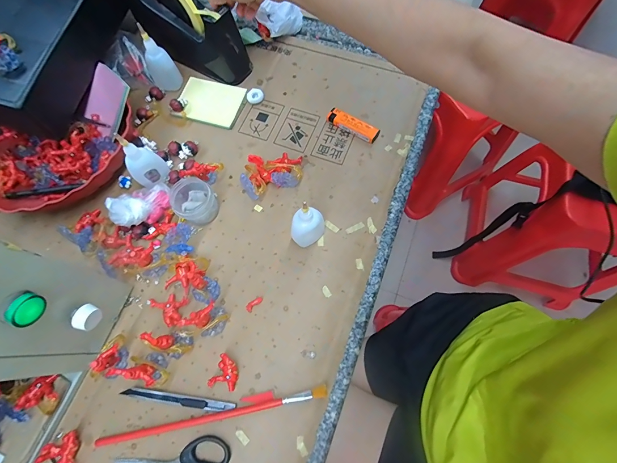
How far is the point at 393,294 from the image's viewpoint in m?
1.12

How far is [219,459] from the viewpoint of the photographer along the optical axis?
0.34 meters

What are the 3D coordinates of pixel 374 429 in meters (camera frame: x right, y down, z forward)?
(0.104, 0.313, 0.501)

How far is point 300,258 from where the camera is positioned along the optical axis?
415mm

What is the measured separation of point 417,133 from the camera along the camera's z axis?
1.602 feet

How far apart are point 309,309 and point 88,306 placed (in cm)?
24.1

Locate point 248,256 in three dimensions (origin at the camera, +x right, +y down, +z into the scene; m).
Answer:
(-0.080, 0.034, 0.422)

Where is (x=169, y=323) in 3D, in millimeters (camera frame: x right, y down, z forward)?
(-168, 112, 384)

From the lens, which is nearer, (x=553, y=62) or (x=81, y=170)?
(x=553, y=62)

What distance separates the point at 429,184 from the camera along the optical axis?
3.561 feet

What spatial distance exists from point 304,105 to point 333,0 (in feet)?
0.62

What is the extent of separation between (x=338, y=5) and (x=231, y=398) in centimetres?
44.1

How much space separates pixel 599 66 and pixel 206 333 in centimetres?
42.9

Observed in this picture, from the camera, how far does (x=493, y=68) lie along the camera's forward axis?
25.4cm

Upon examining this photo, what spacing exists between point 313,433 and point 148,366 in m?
0.20

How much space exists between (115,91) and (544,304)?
54.51 inches

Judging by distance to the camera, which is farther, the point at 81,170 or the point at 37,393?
the point at 81,170

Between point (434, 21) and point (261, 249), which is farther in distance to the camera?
point (261, 249)

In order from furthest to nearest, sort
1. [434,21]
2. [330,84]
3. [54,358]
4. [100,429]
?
[330,84], [100,429], [54,358], [434,21]

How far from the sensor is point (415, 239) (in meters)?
1.20

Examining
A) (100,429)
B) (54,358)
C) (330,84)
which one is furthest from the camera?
(330,84)

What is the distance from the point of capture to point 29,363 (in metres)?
0.30

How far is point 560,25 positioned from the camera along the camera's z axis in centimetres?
114.8
